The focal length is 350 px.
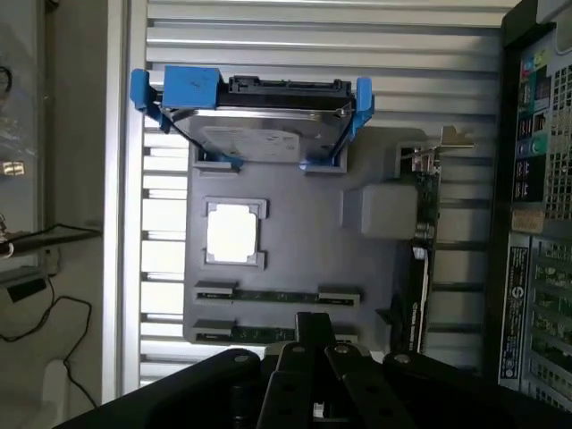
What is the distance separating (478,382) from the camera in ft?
0.295

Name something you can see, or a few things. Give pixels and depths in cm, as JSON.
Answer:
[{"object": "grey plastic holder tray", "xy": [305, 259], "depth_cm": 32.2}]

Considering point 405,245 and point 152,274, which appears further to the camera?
point 152,274

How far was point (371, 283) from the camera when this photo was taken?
0.320 meters

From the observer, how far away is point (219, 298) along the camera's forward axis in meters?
0.304

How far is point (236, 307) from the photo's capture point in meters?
0.326

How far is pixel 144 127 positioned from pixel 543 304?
0.387 meters

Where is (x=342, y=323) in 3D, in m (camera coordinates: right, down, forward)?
(0.053, 0.096, 0.322)

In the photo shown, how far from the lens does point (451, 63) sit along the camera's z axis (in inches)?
12.70

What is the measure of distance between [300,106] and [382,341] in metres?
0.219

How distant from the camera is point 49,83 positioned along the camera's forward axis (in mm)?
1132

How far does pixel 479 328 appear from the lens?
331 mm

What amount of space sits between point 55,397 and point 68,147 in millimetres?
846

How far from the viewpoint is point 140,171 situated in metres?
0.333

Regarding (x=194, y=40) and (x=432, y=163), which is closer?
(x=432, y=163)

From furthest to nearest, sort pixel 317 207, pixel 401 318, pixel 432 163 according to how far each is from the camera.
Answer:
pixel 317 207, pixel 401 318, pixel 432 163

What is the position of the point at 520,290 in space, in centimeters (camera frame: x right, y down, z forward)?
(20.8, 6.3, 30.7)

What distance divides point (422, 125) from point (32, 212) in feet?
3.765
